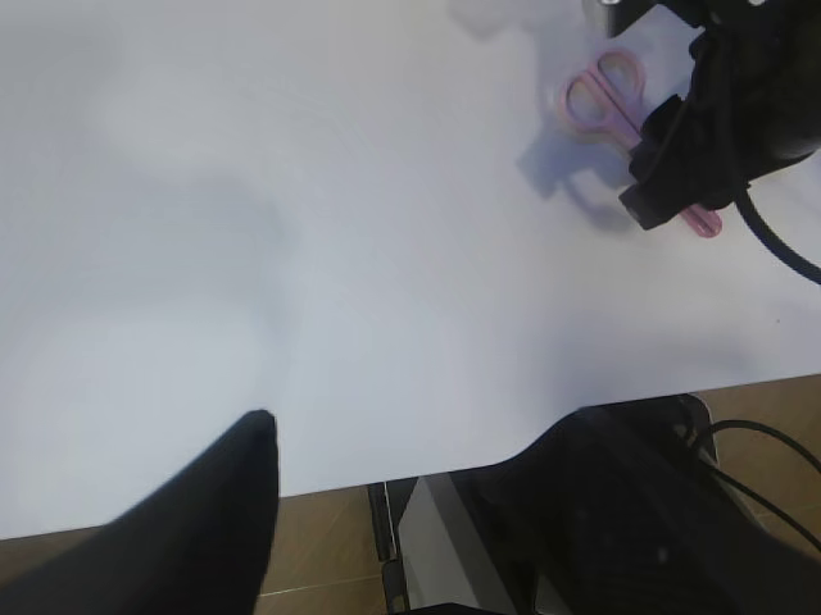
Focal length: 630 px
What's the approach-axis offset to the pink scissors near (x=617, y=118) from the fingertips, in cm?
Something like 27 centimetres.
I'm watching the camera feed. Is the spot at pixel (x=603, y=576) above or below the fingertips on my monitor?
In the photo, the spot at pixel (x=603, y=576) is below the fingertips.
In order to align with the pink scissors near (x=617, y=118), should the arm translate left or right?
I'm going with right.
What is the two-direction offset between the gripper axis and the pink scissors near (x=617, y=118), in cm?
Move 11 centimetres to the right and 3 centimetres up.
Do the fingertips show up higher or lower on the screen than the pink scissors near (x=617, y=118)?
In the image, the fingertips appear lower than the pink scissors near (x=617, y=118).
